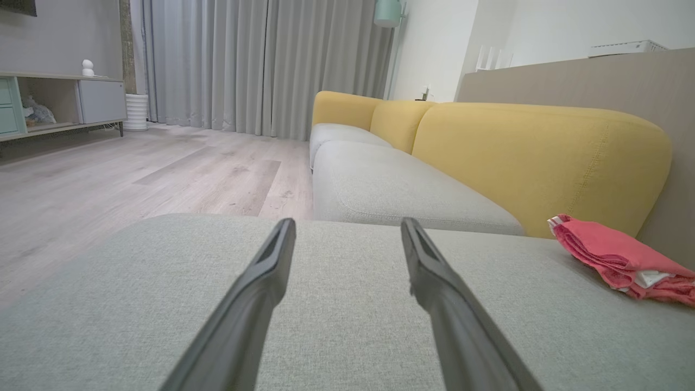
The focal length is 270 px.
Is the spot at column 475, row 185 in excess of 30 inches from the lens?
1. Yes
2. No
1
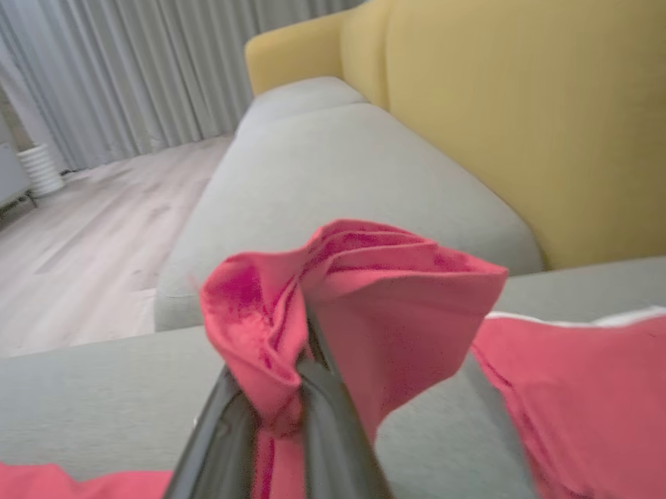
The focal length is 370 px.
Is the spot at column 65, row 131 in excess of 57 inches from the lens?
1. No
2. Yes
2
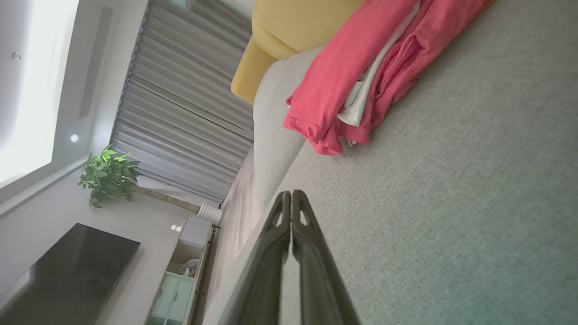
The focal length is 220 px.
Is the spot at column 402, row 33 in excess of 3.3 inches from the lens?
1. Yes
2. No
1
